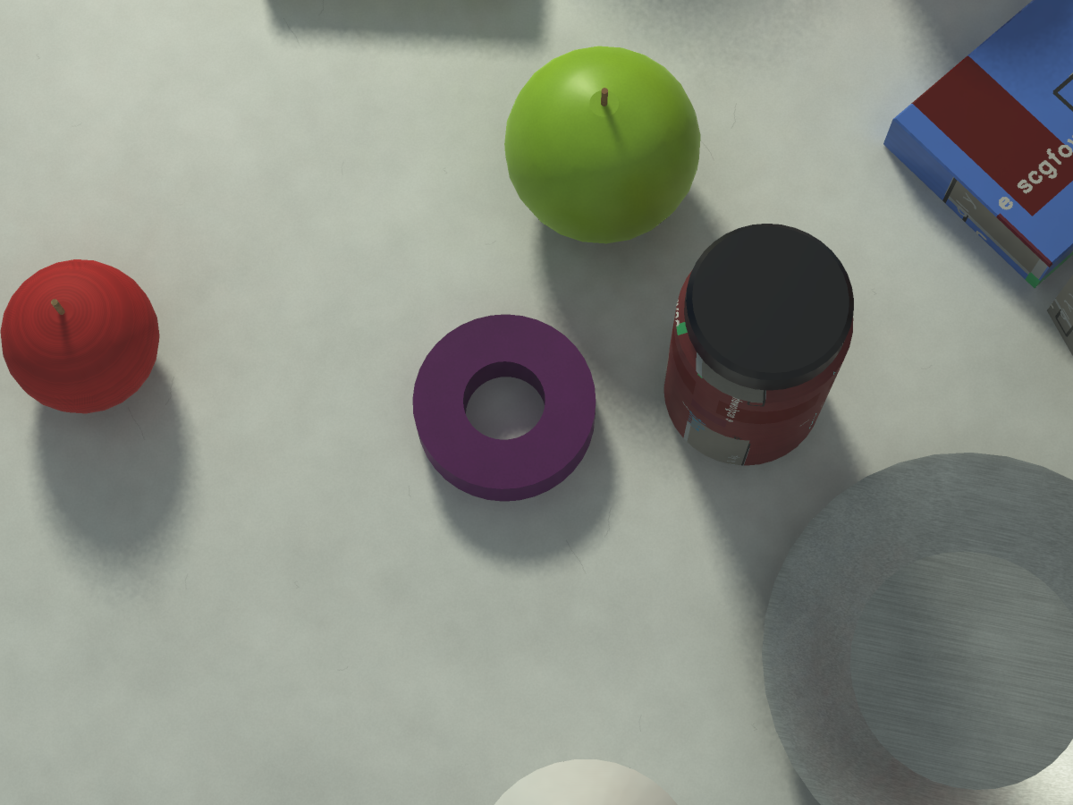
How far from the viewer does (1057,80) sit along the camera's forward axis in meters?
0.725

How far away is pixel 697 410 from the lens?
0.658 metres

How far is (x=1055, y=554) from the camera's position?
0.681m

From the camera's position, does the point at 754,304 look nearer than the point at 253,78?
Yes

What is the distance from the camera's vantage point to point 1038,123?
719mm

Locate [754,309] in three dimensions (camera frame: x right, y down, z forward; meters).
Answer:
(0.075, -0.032, 0.609)

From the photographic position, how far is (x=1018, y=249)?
27.99 inches

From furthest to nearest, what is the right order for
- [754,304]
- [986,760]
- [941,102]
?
[941,102] → [986,760] → [754,304]

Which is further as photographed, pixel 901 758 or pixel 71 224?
pixel 71 224

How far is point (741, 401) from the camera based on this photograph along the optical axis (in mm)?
622

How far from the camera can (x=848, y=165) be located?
741 mm

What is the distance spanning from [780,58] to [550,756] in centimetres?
30.9

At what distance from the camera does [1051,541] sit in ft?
2.234

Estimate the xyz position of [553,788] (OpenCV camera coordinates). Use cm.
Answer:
(0.5, 11.1, 51.3)

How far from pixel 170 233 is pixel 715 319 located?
0.252 metres

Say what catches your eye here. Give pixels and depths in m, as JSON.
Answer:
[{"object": "jar", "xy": [757, 343], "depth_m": 0.606}]

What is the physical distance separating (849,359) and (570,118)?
0.494 feet

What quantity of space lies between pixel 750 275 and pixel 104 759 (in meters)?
0.303
